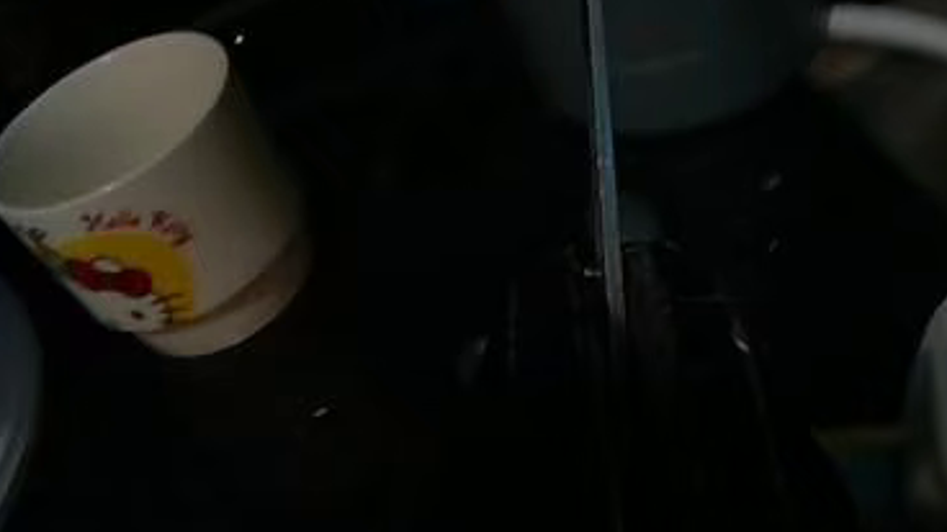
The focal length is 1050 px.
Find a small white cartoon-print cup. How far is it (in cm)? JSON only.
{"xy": [147, 191], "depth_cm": 29.9}
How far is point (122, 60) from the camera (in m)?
0.35
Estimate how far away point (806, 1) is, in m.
0.35
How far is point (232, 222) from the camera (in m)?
0.32
